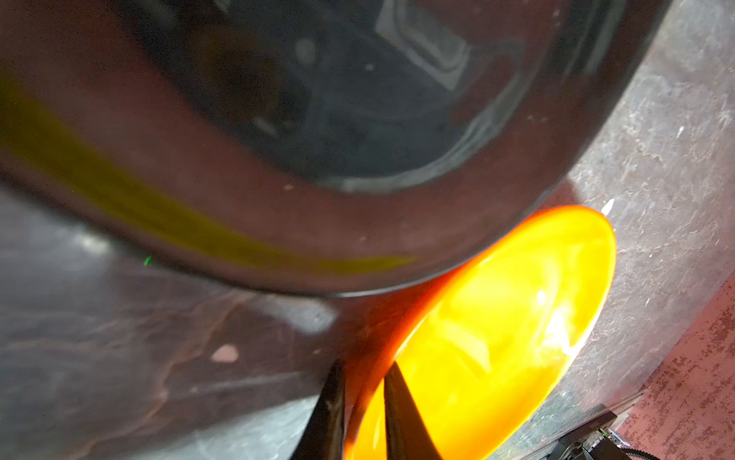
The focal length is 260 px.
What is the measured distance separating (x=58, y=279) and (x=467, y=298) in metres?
0.12

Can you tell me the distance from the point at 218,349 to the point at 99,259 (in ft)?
0.11

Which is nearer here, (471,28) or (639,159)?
(471,28)

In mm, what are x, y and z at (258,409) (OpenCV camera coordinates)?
(-35, 56, 86)

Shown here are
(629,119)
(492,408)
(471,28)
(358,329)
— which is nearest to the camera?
(471,28)

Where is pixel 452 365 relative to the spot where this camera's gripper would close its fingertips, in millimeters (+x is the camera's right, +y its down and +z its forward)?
(44, 12, 33)

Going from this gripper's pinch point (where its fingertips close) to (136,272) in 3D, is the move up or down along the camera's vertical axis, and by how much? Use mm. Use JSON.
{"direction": "up", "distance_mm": 42}

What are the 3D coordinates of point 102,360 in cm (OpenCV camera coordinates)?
(-6.0, 2.8, 5.9)

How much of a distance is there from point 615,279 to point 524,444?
0.635ft

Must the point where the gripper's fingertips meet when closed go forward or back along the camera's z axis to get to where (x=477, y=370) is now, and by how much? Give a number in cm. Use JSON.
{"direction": "forward", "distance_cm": 4.4}

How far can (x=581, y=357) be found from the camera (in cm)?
23.7

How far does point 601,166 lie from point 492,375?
115 millimetres

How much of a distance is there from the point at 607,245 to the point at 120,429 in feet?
0.59

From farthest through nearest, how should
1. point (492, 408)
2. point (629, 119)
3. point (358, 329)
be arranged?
point (492, 408)
point (629, 119)
point (358, 329)

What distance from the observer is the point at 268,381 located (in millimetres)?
83

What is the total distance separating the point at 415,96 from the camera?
2.50 inches

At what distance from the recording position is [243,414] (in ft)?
0.28

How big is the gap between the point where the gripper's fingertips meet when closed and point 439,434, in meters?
0.08

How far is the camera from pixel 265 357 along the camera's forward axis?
0.08 metres

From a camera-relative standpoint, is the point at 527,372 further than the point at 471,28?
Yes

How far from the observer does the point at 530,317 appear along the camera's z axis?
5.44 inches

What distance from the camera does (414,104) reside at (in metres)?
0.06

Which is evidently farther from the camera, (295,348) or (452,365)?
(452,365)

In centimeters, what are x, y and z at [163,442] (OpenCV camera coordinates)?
(-5.8, 5.8, 7.4)

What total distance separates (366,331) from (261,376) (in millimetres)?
36

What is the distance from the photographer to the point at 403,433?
6.3cm

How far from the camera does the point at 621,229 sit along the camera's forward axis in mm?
162
